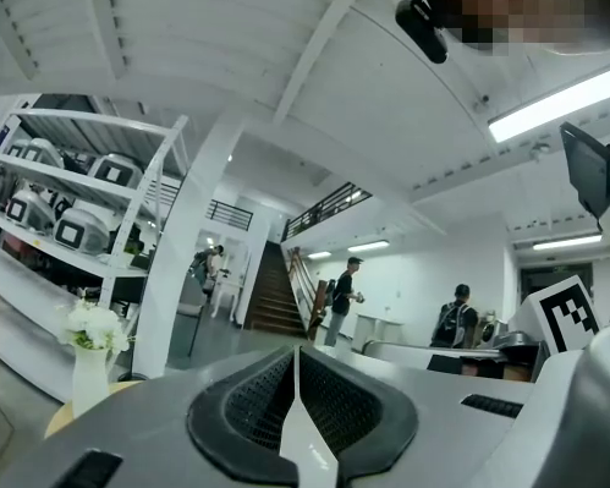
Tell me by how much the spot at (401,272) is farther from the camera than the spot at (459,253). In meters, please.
0.93 metres
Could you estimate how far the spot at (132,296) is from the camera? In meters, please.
1.16 metres
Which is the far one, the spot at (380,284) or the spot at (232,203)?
the spot at (232,203)
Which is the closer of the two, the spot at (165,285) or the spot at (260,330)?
the spot at (165,285)
